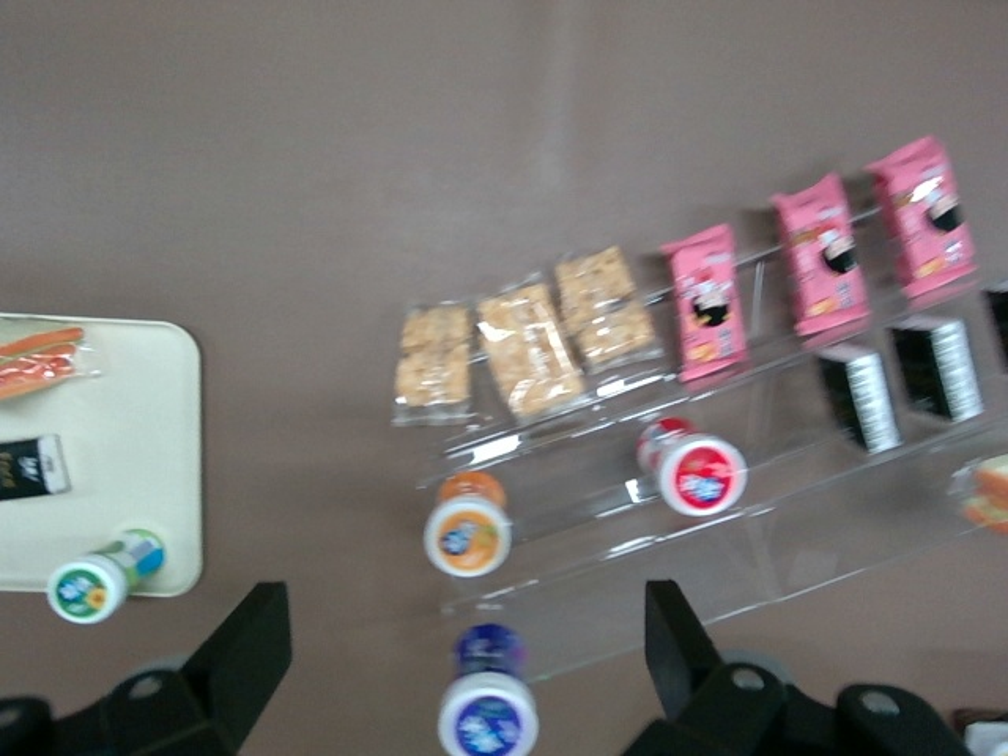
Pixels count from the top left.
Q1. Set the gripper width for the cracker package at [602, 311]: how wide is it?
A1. 7.0 centimetres.

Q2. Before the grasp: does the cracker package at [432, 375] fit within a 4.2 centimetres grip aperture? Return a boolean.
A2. False

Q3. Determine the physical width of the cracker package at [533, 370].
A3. 6.7 centimetres.

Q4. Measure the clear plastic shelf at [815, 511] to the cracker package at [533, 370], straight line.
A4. 32.0 centimetres.

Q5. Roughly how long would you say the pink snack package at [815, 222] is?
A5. 11.7 centimetres.

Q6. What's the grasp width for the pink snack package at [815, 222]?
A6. 5.1 centimetres.

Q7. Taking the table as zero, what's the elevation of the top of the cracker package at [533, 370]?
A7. 4.8 centimetres.

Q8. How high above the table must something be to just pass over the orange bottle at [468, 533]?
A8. 17.2 centimetres.

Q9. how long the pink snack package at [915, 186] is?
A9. 12.1 centimetres.

